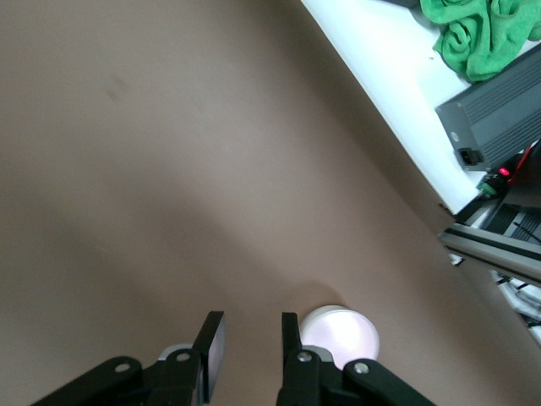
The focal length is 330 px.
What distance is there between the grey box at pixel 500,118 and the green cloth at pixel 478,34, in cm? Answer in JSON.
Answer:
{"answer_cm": 13.4}
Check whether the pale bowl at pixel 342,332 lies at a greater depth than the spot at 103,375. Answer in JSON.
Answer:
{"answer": true}
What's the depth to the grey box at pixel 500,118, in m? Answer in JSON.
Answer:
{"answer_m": 0.483}
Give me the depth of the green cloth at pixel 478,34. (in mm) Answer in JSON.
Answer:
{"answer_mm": 494}
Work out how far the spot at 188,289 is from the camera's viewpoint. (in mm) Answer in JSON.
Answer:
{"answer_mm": 500}
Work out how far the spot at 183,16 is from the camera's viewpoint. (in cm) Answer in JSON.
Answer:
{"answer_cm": 44.5}
